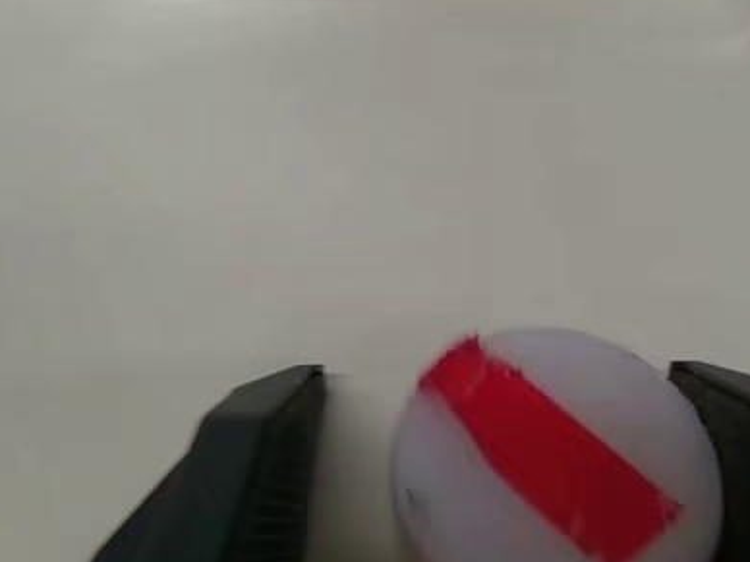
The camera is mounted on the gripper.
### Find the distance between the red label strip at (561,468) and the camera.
about 7.7 cm

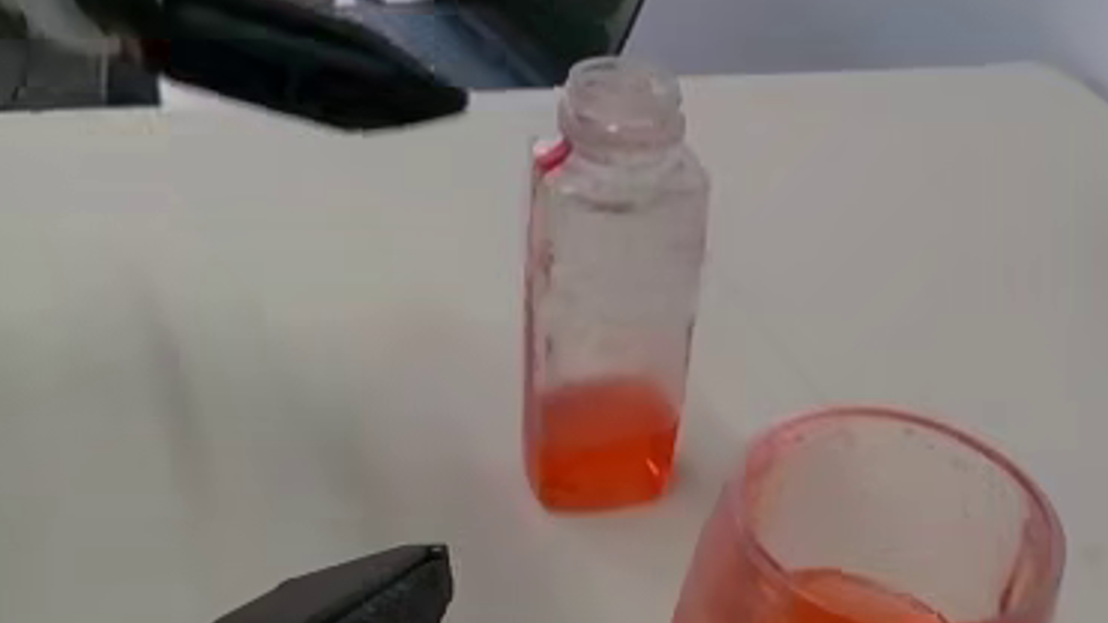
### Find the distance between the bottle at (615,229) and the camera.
about 37.5 cm

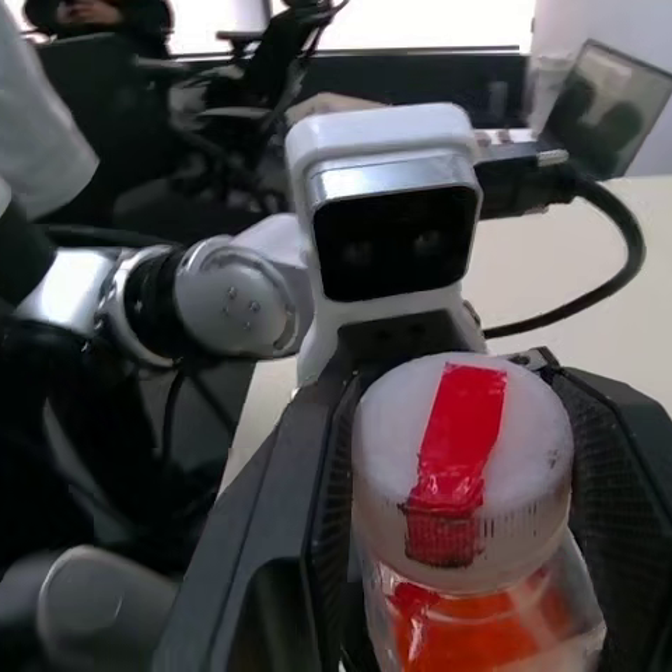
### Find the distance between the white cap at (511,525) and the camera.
about 7.8 cm

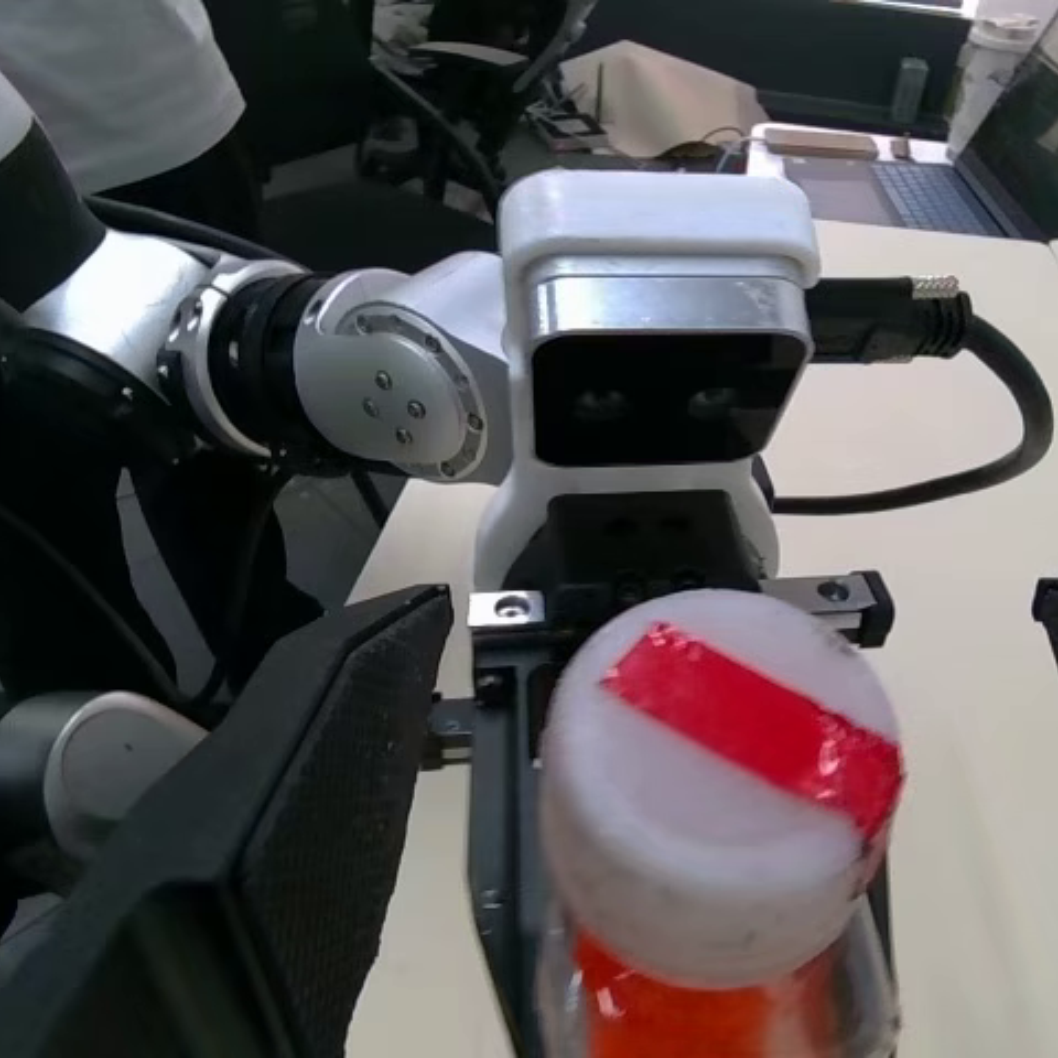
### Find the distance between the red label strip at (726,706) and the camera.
about 9.1 cm

